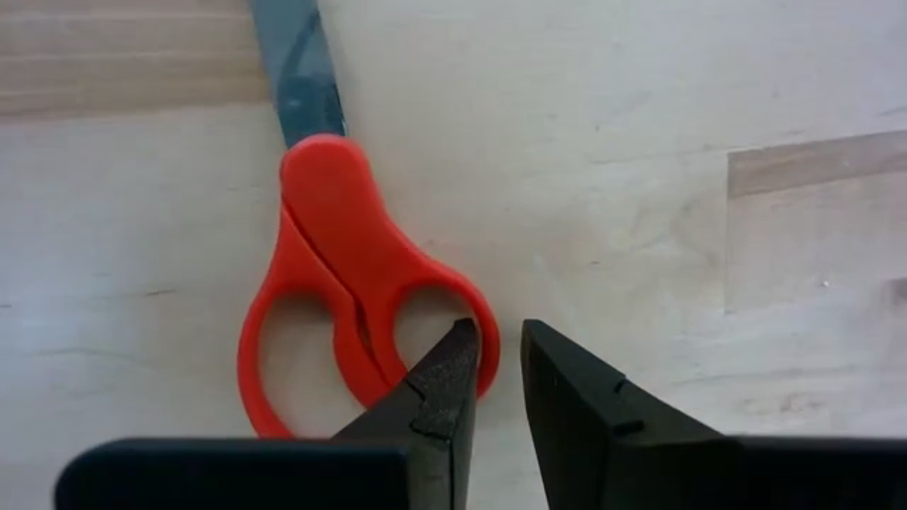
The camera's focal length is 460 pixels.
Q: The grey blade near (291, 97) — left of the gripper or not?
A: Yes
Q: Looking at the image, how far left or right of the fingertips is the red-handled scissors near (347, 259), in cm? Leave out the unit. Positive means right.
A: -3.2
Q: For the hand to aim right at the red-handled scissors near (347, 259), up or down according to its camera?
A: up
